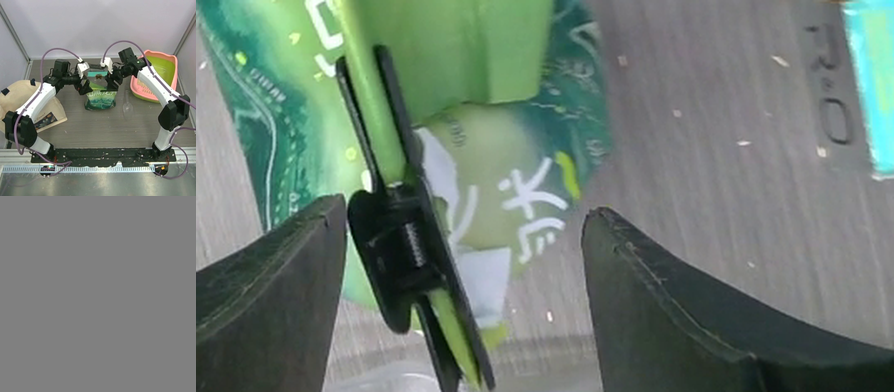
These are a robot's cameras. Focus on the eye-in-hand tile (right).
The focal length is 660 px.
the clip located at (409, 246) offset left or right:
Left: 1.3 centimetres.
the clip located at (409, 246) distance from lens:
16.3 centimetres.
